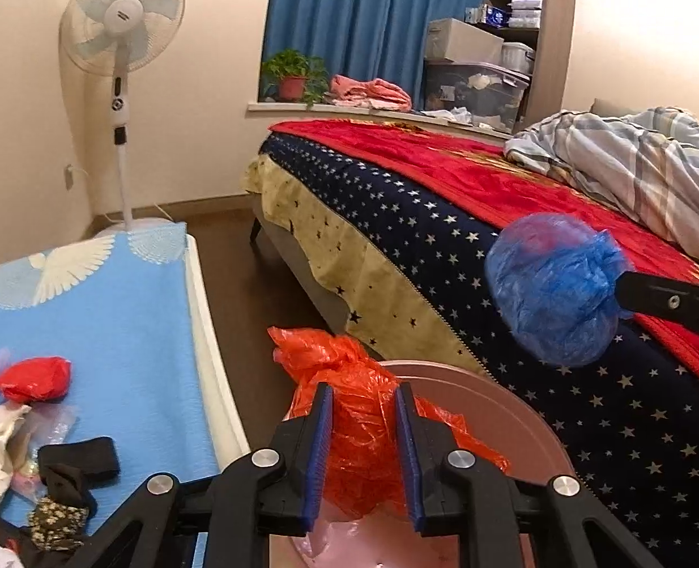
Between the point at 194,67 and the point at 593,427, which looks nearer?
the point at 593,427

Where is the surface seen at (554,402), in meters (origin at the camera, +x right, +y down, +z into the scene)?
(0.180, 0.103, 0.256)

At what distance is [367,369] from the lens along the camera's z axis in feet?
0.445

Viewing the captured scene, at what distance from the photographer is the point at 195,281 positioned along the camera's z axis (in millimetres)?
408

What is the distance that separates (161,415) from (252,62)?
4.916 ft

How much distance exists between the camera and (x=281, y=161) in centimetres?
84.1

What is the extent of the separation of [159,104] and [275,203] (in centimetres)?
88.6

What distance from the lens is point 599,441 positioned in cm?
21.0

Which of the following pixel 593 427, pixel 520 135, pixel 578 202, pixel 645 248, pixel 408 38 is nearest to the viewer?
pixel 593 427

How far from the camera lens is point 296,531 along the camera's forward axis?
61 mm

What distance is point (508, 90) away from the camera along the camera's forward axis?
191.2 centimetres

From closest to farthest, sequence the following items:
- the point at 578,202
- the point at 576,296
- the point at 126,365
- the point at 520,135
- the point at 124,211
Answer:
the point at 576,296
the point at 126,365
the point at 578,202
the point at 520,135
the point at 124,211

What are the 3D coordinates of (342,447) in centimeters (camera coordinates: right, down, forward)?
(-0.3, 5.6, 11.2)

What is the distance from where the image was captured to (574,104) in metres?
1.985

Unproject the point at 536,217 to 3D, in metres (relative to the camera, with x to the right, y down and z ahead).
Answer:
(0.114, -0.043, 0.191)

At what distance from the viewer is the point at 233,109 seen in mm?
1334

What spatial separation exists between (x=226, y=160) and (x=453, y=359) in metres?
1.419

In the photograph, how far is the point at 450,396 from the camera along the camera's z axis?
32.5cm

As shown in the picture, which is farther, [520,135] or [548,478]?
[520,135]

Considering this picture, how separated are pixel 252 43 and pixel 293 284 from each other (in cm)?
107.0

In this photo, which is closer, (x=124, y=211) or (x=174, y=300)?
(x=174, y=300)

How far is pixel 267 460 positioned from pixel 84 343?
0.334 m

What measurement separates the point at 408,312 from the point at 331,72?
2.085 metres
